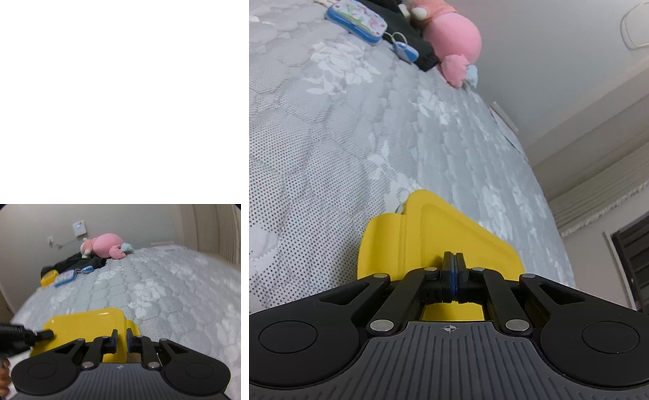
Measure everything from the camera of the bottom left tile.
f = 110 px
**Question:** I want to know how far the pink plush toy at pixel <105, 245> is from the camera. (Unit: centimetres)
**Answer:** 80 centimetres

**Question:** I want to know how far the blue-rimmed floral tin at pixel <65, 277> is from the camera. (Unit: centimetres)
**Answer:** 62 centimetres

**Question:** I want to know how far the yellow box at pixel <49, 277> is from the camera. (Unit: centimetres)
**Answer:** 68 centimetres

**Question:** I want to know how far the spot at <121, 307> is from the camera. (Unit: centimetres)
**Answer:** 33 centimetres

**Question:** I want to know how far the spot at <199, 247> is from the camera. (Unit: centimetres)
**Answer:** 100 centimetres

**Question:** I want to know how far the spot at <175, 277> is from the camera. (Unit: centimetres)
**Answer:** 41 centimetres

